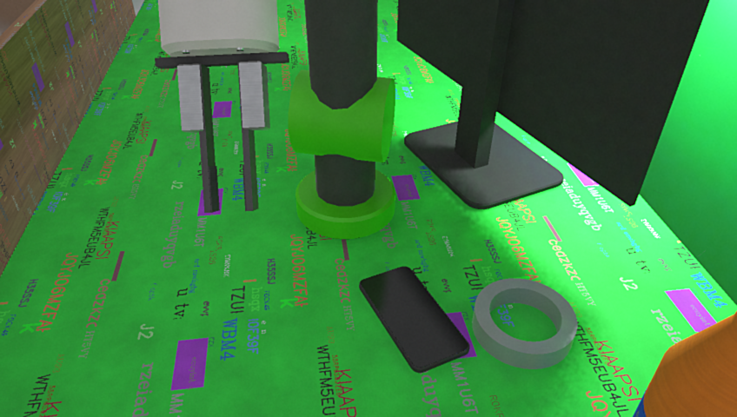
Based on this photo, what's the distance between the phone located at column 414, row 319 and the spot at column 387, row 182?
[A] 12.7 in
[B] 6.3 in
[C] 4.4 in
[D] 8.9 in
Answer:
D
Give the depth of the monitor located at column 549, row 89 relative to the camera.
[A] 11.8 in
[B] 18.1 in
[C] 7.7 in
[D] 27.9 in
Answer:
D
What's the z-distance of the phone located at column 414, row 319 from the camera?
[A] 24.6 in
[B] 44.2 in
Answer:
A
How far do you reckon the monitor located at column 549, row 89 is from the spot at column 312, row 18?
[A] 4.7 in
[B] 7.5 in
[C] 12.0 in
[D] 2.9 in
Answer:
C
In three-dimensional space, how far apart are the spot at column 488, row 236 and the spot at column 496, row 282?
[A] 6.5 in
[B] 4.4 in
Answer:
B
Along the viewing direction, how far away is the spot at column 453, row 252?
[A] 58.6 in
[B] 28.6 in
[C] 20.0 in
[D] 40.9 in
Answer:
B
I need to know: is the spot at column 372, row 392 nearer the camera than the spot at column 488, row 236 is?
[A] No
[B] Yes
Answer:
B
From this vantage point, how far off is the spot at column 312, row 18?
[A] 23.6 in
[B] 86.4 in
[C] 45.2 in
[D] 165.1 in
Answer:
A
